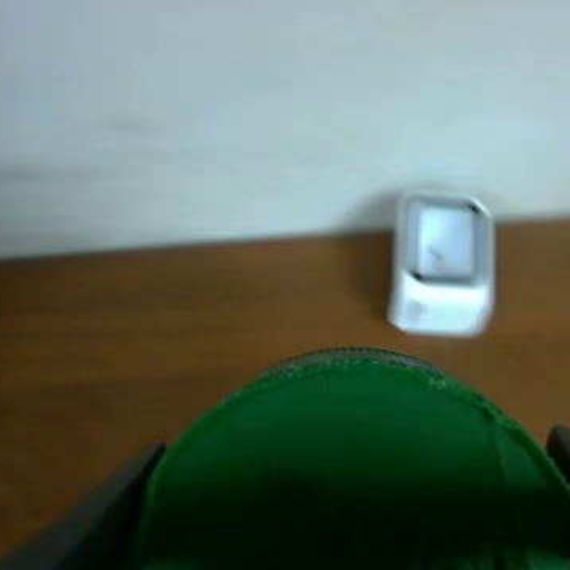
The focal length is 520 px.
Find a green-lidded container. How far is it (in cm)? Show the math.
Location: (355, 466)
Endpoints: (160, 459), (548, 459)
Span in pixels = 548 − 160 = 388 px
True span ≈ 5.6 cm
Depth = focal length × true span ÷ span in pixels = 520 × 5.6 ÷ 388 = 7.5 cm
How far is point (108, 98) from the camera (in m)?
0.412
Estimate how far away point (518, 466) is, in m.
0.073
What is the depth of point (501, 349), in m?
0.537
